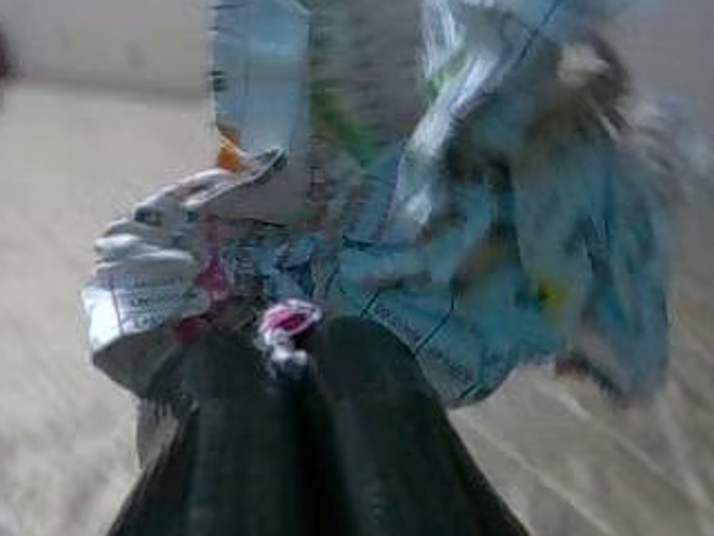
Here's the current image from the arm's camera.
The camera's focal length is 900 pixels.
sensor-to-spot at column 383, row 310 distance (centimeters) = 12.7
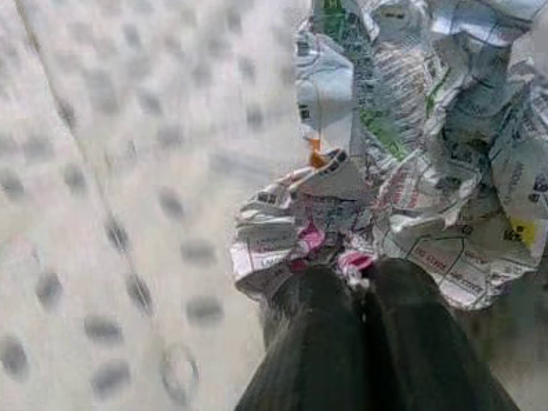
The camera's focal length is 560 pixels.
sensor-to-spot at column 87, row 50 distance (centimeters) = 18.4
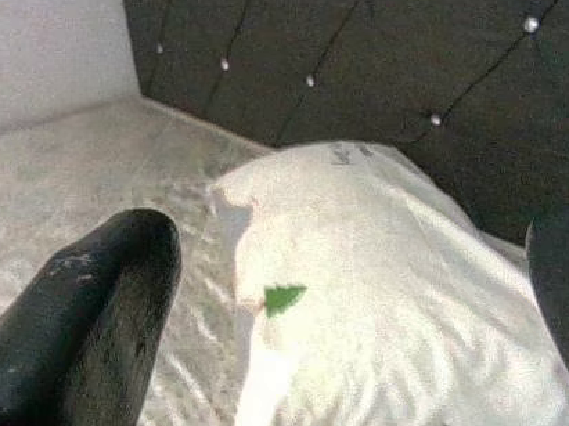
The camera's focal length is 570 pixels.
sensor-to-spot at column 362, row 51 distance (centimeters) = 92.6
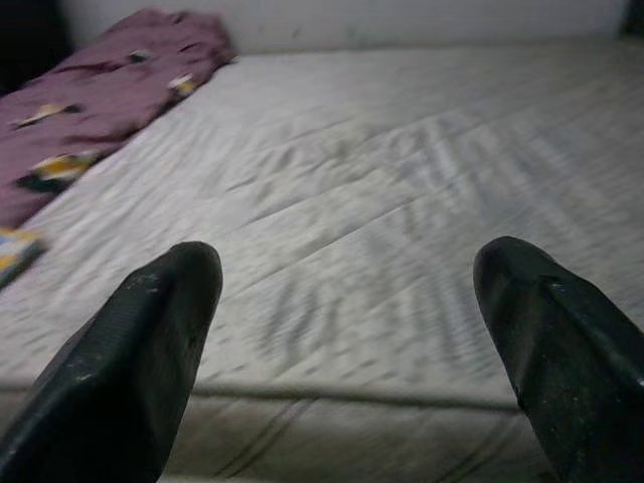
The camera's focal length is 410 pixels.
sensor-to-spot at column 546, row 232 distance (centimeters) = 42.8
